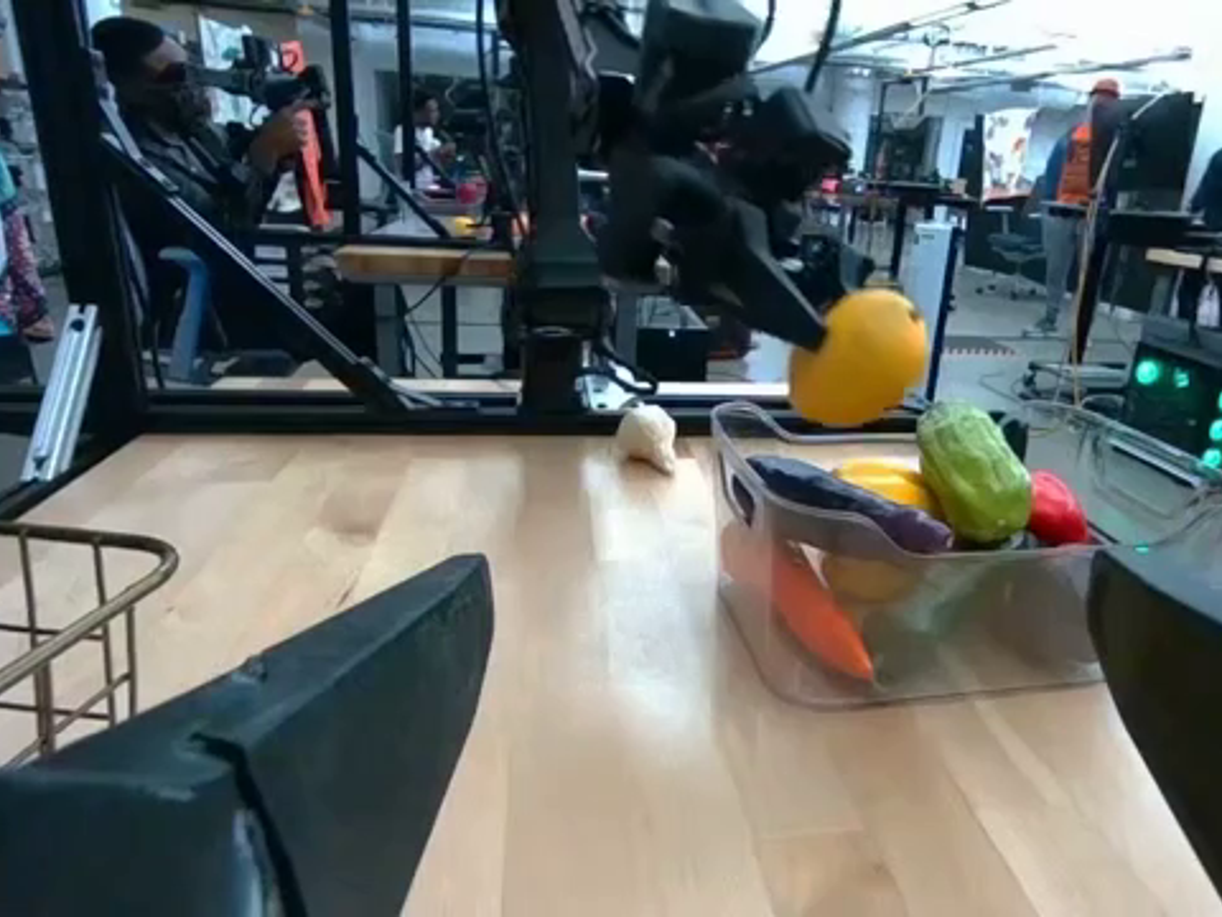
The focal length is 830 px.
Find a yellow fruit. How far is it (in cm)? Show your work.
Location: (856, 378)
Edges: (807, 417), (912, 305)
Size in pixels = sqrt((912 - 807)^2 + (417 - 305)^2) = 154 px
Actual size ≈ 7.1 cm
Distance = focal length * actual size / size in pixels = 830 * 7.1 / 154 = 38.3 cm
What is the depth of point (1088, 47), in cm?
451.3
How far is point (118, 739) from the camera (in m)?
0.063
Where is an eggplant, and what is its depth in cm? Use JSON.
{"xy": [821, 487], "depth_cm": 43.2}
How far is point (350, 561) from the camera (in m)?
0.507
